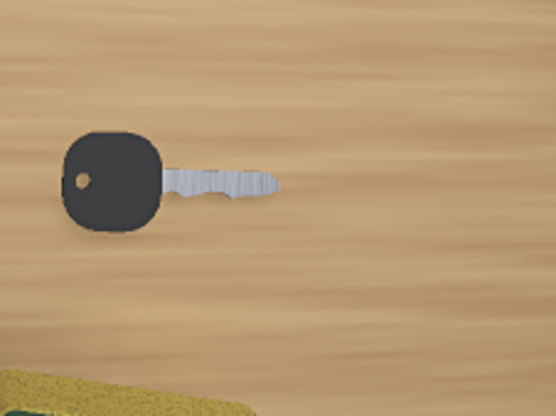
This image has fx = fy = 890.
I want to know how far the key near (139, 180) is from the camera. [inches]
about 8.8 in
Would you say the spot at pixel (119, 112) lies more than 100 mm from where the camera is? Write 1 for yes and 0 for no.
1
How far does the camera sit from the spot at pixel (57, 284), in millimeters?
about 224 mm
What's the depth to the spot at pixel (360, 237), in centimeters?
about 25.1 cm
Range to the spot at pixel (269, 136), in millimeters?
about 239 mm
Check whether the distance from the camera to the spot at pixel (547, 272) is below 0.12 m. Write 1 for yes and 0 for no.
0
